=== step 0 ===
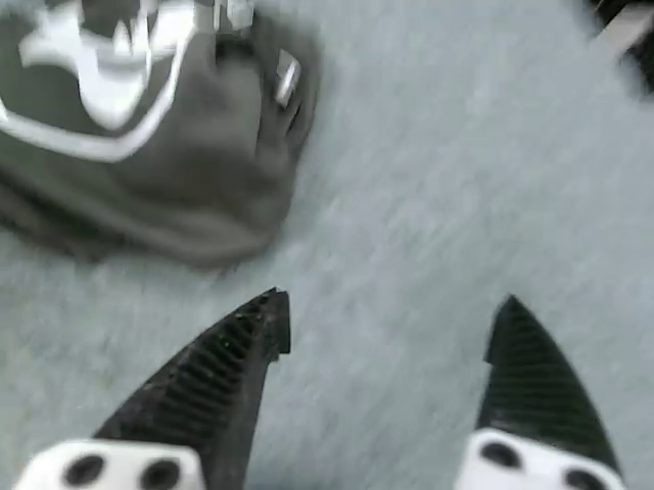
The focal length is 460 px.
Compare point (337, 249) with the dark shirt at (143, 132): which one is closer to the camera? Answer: The dark shirt at (143, 132).
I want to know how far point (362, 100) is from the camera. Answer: 11.8 inches.
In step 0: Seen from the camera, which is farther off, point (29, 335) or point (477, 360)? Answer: Point (477, 360).
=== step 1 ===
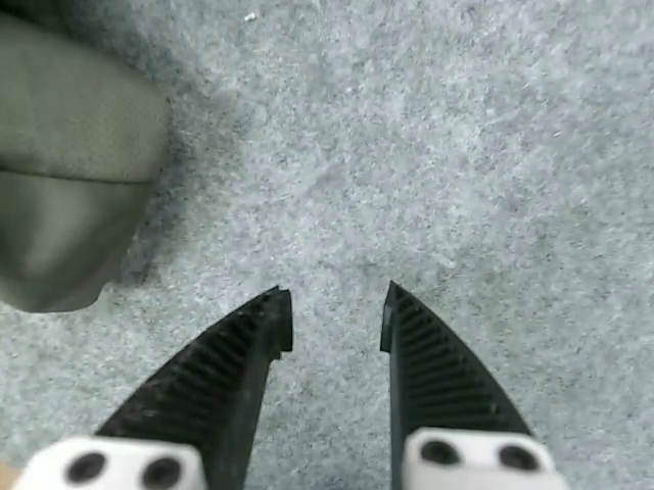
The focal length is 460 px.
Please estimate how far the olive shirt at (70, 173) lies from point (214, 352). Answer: 2.5 inches.
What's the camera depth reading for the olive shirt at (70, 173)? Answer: 4.9 inches.
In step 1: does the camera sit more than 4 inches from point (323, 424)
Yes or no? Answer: Yes.
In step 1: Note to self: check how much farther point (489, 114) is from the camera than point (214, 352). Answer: 2.2 inches.
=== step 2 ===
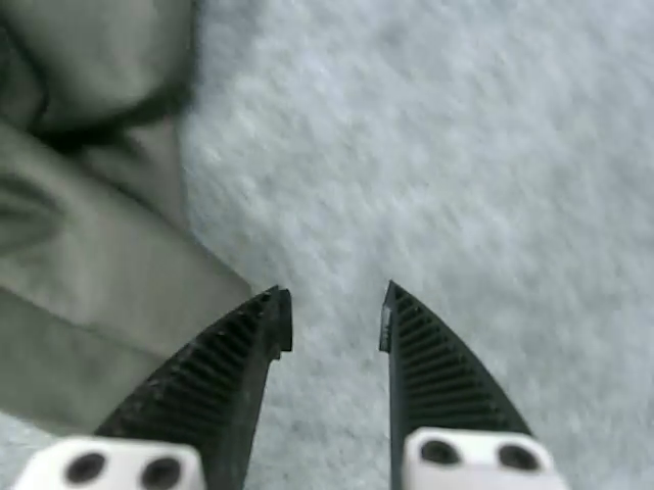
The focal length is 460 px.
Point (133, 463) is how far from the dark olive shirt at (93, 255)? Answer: 3.7 inches.
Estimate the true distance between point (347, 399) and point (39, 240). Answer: 5.1 inches.
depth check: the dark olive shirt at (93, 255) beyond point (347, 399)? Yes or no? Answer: No.
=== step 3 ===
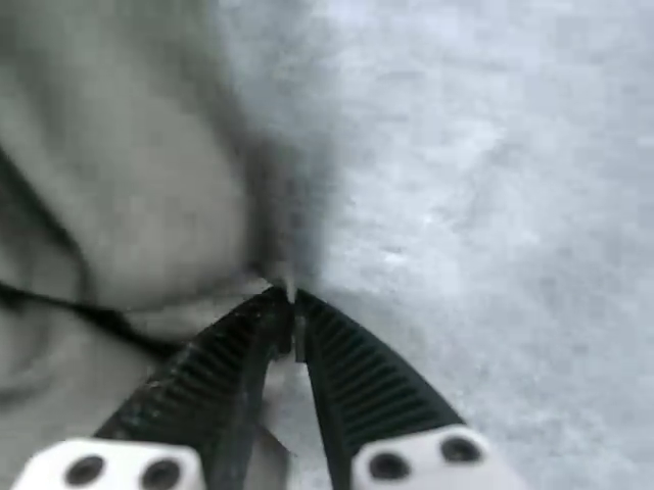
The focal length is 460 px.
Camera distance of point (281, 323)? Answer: 4.9 inches.
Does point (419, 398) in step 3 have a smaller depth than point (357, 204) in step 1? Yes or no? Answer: Yes.
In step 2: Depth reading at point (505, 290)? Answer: 6.9 inches.
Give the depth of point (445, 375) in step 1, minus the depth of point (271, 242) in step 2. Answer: -2.6 inches.
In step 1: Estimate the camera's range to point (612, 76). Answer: 6.3 inches.
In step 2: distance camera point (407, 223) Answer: 6.4 inches.
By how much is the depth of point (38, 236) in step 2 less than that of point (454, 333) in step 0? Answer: 7.2 inches.
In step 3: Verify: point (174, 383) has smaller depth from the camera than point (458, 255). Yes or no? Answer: Yes.
